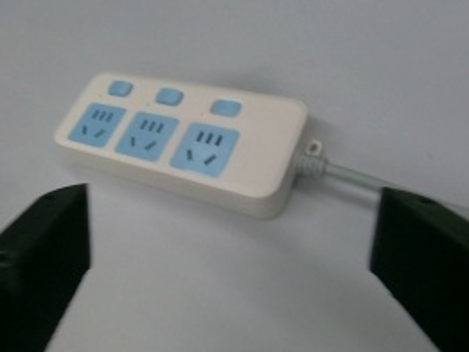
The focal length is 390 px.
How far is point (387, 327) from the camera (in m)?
0.183
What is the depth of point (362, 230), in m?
0.209
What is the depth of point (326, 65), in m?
0.275
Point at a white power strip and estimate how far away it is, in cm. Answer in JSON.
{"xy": [202, 140], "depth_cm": 23.5}
